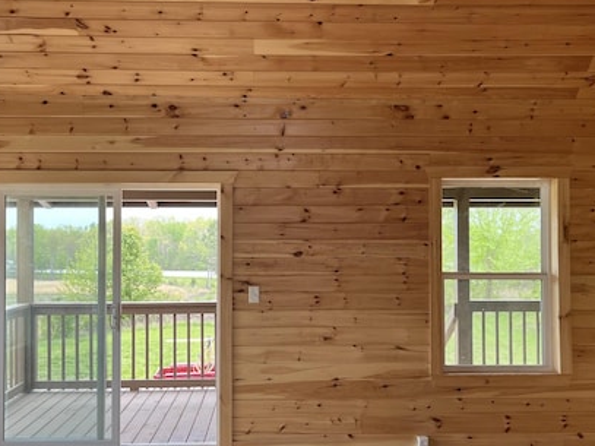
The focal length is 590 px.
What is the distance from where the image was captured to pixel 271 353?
406cm

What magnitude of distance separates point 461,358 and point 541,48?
2.17 metres

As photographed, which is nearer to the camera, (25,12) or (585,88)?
(25,12)

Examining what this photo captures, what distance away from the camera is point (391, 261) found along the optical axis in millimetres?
4120

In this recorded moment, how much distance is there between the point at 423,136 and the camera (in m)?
4.16

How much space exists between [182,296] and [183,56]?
4493 millimetres

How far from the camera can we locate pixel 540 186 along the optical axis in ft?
14.2

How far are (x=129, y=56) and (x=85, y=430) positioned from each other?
101 inches

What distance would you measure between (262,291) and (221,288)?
0.28 m

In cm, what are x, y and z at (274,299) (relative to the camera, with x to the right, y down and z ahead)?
(-16, 53, 408)

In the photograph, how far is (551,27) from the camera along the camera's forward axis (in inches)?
147

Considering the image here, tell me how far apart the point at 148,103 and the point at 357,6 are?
155 centimetres

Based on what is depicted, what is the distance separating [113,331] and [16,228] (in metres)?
0.98

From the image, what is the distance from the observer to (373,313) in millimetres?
4109

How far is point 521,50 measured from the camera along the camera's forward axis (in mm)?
3867

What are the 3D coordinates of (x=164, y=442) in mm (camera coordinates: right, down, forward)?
(-981, 1616, 4274)

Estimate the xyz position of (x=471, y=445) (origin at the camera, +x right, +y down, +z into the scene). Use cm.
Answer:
(121, 155, 409)

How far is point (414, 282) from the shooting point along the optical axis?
4124 mm

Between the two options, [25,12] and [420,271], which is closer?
[25,12]

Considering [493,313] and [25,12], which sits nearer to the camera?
[25,12]

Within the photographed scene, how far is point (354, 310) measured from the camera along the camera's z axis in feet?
13.5
